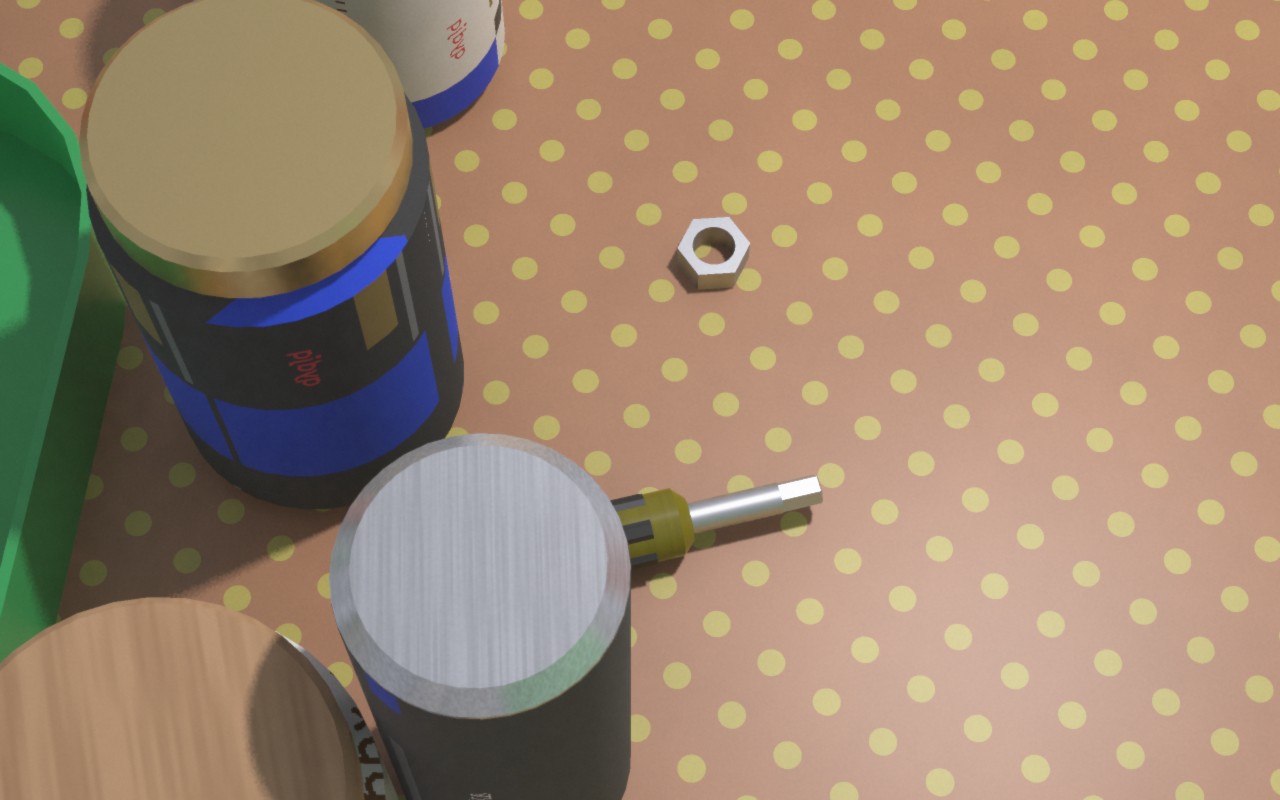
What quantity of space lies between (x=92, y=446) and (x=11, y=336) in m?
0.038

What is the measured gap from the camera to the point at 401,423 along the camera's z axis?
1.599ft

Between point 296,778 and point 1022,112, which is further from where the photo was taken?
point 1022,112

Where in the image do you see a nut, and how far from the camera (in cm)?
[713, 234], 54.4 cm

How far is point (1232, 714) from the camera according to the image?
0.497 metres

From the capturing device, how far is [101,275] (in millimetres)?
515

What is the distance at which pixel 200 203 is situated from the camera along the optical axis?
1.343 feet

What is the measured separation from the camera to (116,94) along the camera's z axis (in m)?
0.419

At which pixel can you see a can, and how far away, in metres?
[490, 622], 0.365 metres

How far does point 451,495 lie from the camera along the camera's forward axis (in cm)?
37.5

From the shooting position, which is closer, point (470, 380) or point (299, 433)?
point (299, 433)

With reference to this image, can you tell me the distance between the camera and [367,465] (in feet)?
1.623

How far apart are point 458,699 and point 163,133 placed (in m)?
0.132

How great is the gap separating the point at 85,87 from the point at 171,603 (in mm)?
209

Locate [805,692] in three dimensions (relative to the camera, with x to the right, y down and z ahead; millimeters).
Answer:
(39, 69, 499)

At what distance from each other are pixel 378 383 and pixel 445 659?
11.3 centimetres

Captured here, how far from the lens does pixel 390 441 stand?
1.609 feet

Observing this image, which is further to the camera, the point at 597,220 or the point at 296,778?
the point at 597,220

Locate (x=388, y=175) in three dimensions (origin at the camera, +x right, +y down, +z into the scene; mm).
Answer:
(-49, -44, 413)
